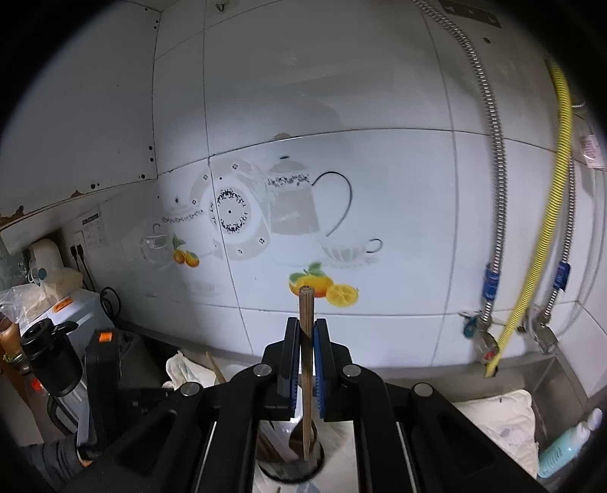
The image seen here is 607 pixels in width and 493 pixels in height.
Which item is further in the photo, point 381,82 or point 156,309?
point 156,309

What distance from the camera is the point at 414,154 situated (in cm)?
23.1

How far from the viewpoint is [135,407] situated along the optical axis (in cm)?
15.5

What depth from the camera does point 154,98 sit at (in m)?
0.278

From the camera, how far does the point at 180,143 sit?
0.984 feet

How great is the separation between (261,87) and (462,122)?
10.34 inches

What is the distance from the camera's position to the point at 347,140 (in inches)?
9.72

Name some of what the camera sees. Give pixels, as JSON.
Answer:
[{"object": "kettle-like black jug", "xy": [53, 361]}, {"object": "sleeve", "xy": [49, 459]}]

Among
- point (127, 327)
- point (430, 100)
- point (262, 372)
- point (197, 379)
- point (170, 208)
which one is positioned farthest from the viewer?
point (127, 327)

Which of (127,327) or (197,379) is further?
(127,327)

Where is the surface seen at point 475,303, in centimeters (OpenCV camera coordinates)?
(25.3, 6.1, 27.2)

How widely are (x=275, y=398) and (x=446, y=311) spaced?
0.312 meters

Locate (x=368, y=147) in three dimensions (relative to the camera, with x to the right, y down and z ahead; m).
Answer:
(0.075, -0.136, 0.244)

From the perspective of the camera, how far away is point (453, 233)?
0.823 ft

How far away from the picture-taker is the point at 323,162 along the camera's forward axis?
0.264 metres

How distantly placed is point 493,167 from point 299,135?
0.253 metres

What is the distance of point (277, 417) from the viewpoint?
0.220 ft

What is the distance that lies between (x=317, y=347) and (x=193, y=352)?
45.6 centimetres
